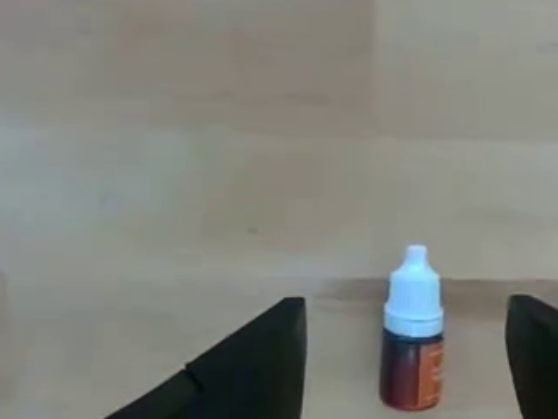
(1) If the left and right halves of the photo were swapped, would the small orange bottle at (412, 310) end up in the left half?
Solution: yes
(2) Would lifting the small orange bottle at (412, 310) straight up in the picture leave it on the left side of the image?
Solution: no
